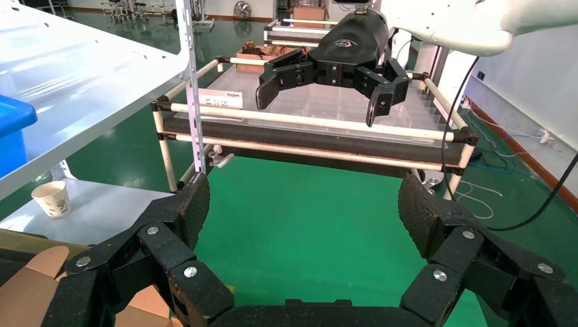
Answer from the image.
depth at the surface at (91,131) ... 15.3 inches
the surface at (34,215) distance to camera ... 29.0 inches
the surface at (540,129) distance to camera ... 87.3 inches
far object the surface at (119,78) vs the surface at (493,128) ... The surface at (493,128)
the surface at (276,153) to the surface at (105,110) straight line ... 26.2 inches
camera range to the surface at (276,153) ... 41.4 inches
